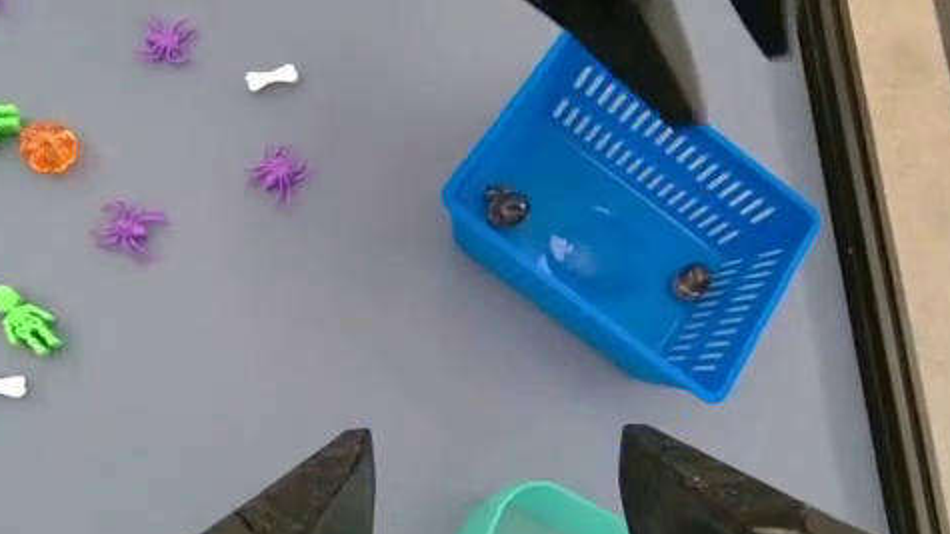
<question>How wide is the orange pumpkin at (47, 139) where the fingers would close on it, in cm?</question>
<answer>2.4 cm</answer>
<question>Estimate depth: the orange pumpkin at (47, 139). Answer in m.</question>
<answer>0.297 m</answer>
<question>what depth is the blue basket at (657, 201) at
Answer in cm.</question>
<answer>35.0 cm</answer>
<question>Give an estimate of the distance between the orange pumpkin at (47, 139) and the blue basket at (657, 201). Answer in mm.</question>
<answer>305 mm</answer>
